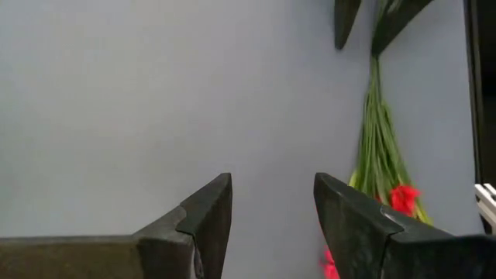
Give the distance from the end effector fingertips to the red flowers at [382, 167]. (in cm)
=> 16.2
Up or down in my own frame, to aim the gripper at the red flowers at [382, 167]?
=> down
